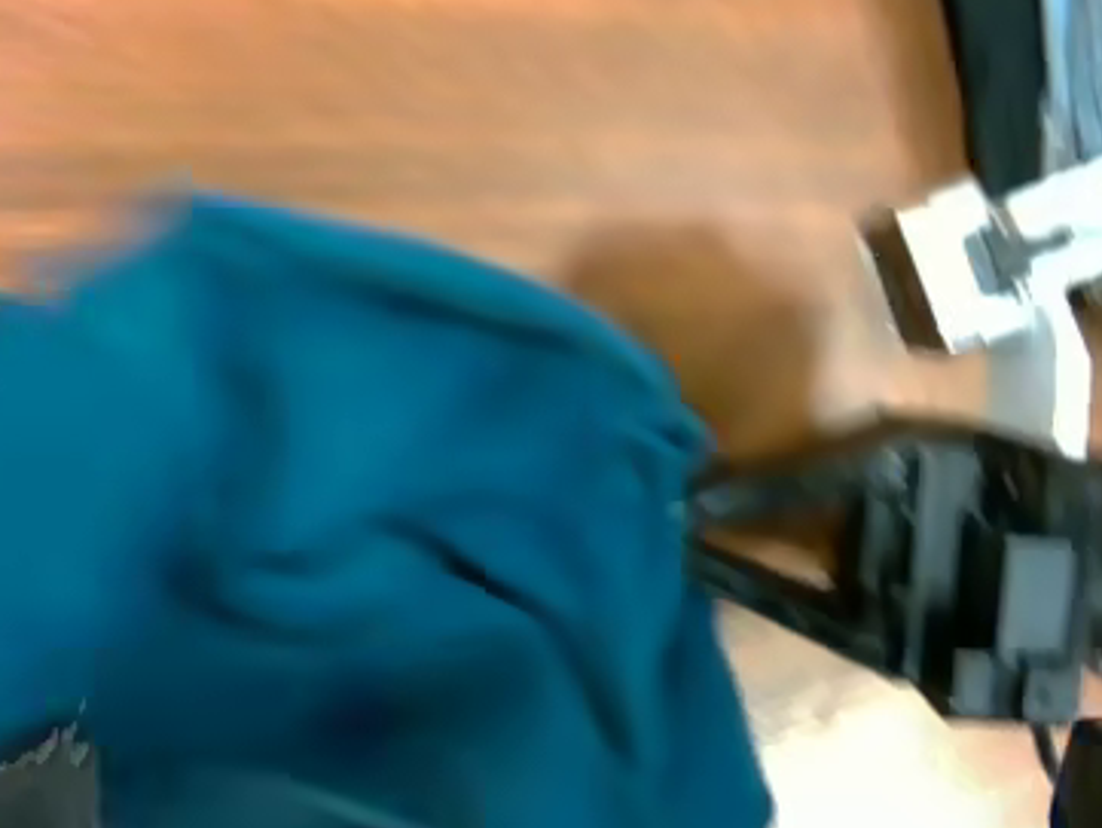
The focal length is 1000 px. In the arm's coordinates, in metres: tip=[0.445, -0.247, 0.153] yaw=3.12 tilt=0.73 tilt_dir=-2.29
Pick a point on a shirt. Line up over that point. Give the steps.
Shirt: pixel (218, 569)
Spot straight below the gripper: (244, 608)
Gap right in the image ≈ -0.006 m
Gap up in the image ≈ 0.009 m
Image right, in the arm's axes = (cos(yaw), sin(yaw)) = (cos(3.12), sin(3.12)) = (-1.000, 0.022)
Image up, in the arm's axes = (-sin(yaw), cos(yaw)) = (-0.022, -1.000)
Move = gap right × image right + gap up × image up = -0.006 × (-1.000, 0.022) + 0.009 × (-0.022, -1.000) = (0.006, -0.009) m
New position = tip + move = (0.445, -0.247) + (0.006, -0.009) = (0.451, -0.256) m
Length of the move = √(0.006² + (-0.009)²) = 0.011 m
Lined up to begin with (within 0.02 m)? 0.011 < 0.02, so yes
